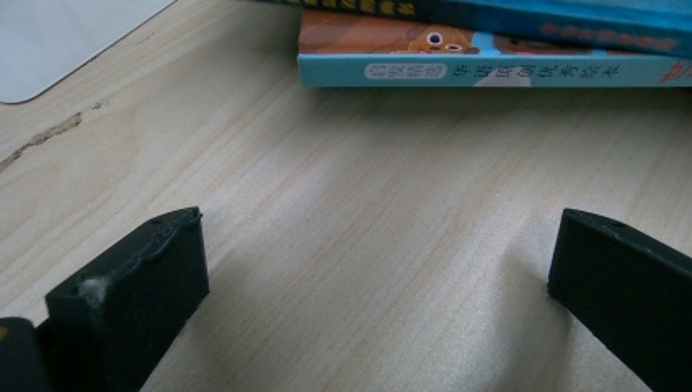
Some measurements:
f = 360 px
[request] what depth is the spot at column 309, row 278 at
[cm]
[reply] It's 9.7 cm away.
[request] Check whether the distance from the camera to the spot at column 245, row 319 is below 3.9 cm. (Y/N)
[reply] N
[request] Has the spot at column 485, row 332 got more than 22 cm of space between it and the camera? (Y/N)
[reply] N
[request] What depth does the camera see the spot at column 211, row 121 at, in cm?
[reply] That's 12.1 cm.
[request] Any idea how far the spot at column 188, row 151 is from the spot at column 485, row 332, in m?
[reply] Roughly 0.104 m.
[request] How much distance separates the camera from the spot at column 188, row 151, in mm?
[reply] I'd say 116 mm.
